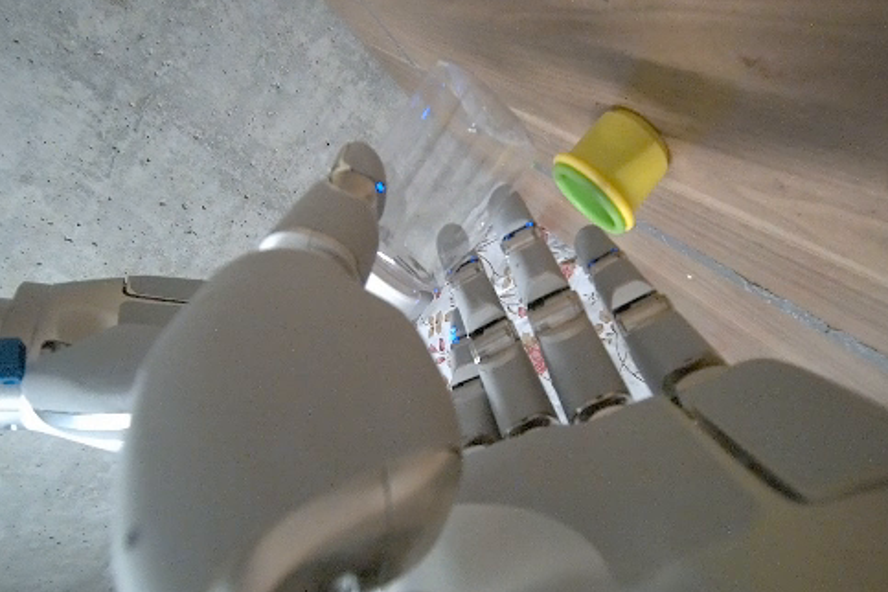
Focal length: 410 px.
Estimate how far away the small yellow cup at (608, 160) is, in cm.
20.0
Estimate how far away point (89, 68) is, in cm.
53.8
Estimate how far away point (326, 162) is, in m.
0.735
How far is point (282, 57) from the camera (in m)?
0.623
